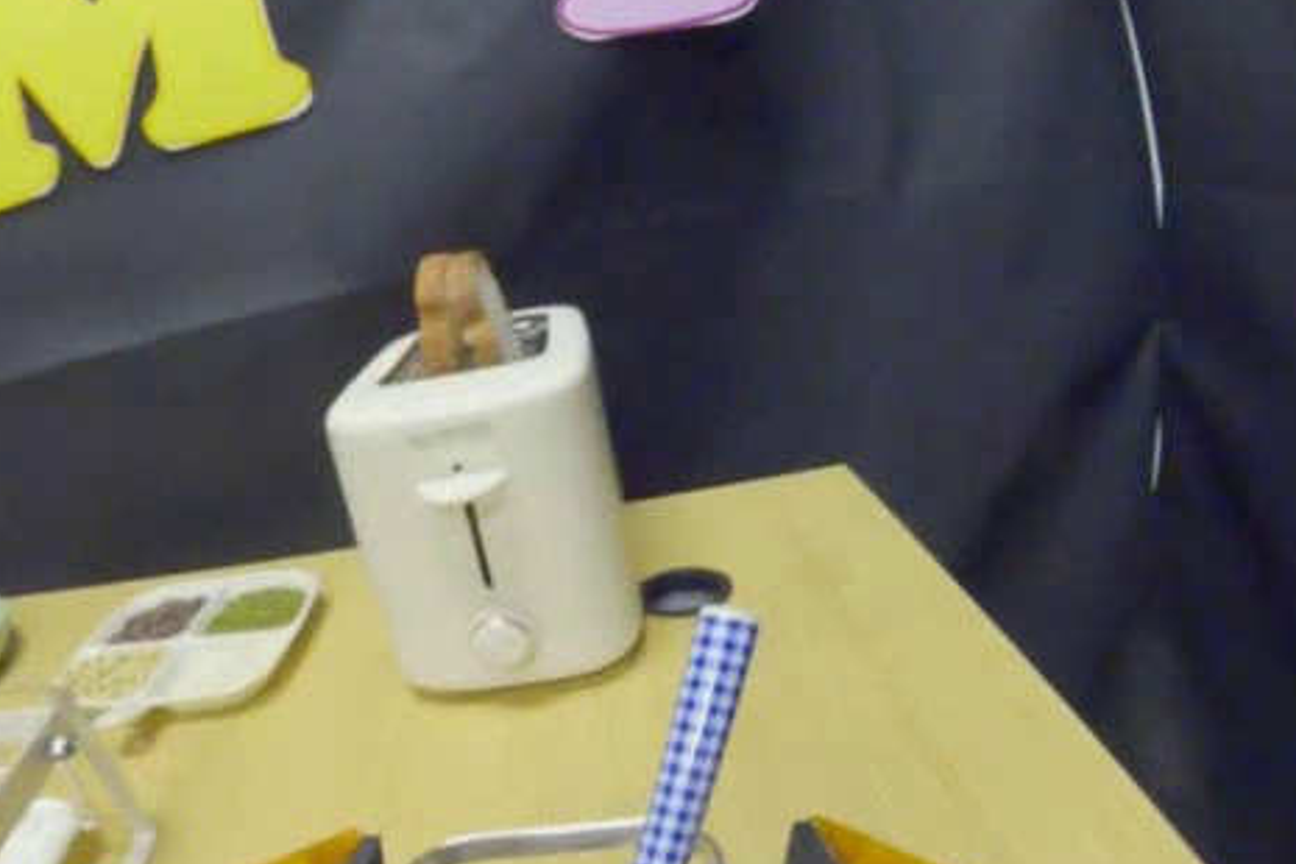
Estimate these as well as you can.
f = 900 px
i need the depth for the cream toaster
Tell me briefly.
Answer: Somewhere near 37.2 cm.
width of the cream toaster? Tell me briefly.
Answer: roughly 12.1 cm
In this picture, how far from the camera is the spoon? Tell me briefly.
Answer: About 16.6 cm from the camera.
Any idea how far the spoon at (726, 631) is from the cream toaster at (477, 469)? Tell me briefly.
Answer: Estimated: 22.2 cm.
